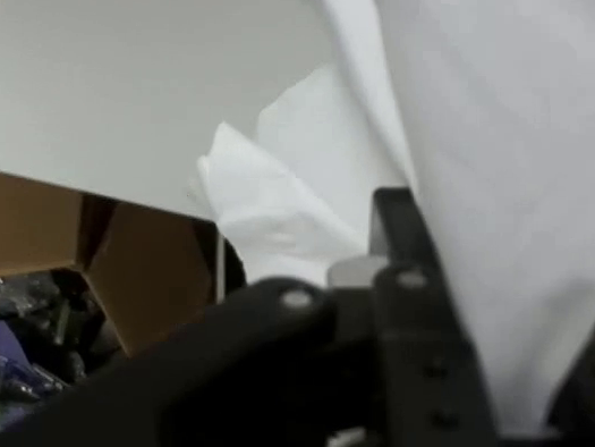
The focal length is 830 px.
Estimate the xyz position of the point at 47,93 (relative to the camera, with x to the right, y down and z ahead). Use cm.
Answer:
(-15.2, -7.9, 49.4)

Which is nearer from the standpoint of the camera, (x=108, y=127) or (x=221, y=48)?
(x=221, y=48)

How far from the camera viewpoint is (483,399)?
3.77 inches

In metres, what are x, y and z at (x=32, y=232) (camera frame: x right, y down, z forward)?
(-0.315, 0.010, 0.978)

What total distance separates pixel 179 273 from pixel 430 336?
1208mm

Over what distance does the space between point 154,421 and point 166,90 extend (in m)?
0.42

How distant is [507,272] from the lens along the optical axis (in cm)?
12.0

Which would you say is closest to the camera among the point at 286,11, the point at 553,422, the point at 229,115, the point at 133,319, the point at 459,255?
the point at 553,422

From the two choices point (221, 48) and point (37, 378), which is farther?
point (37, 378)

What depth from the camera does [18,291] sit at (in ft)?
4.03

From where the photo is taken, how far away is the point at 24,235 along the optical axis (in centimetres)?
97.5

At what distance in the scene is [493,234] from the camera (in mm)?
122

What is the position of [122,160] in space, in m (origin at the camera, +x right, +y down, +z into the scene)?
(-0.115, -0.041, 0.539)

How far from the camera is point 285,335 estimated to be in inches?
4.46

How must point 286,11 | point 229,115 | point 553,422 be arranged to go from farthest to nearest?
1. point 229,115
2. point 286,11
3. point 553,422

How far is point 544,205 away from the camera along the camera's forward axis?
0.397 feet

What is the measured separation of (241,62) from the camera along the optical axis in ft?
1.59

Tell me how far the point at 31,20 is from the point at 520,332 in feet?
1.34

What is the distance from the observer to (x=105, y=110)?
0.51 m

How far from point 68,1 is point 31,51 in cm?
4.3

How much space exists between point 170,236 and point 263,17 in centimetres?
84.0

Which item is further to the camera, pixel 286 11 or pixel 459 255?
pixel 286 11

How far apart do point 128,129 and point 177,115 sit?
1.33 inches
